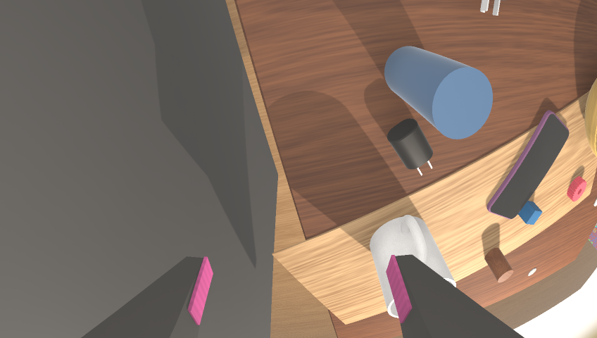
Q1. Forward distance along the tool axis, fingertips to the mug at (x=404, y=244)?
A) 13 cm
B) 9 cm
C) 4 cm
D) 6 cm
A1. A

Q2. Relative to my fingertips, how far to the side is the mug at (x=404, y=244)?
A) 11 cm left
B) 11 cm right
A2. B

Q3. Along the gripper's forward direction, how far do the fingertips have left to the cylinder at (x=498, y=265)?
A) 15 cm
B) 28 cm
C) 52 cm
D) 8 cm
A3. A

